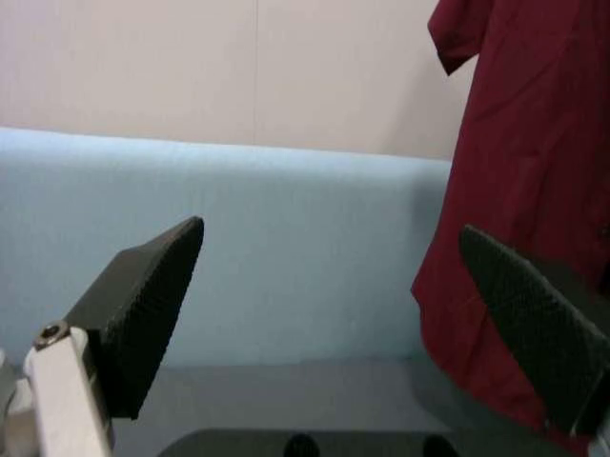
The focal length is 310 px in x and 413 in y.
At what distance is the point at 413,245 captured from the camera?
15.33 inches

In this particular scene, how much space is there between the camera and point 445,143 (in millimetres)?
540

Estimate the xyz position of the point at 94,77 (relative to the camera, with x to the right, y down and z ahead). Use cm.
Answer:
(-29.8, -16.4, 44.1)

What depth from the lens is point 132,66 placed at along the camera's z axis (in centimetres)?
44.6

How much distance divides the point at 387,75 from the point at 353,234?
0.24 m

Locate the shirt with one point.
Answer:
[524,189]

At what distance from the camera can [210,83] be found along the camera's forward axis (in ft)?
1.53

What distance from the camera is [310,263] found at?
0.38 m

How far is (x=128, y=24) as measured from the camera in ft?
1.43

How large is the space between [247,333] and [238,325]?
14 mm

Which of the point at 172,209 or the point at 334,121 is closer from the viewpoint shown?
the point at 172,209

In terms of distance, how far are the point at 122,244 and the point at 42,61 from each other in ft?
0.86

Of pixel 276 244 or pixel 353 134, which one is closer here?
pixel 276 244

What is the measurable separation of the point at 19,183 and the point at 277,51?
13.49 inches

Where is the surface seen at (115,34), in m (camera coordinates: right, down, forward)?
(-0.265, -0.208, 0.436)

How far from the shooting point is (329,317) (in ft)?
1.30

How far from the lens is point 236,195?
1.146 ft
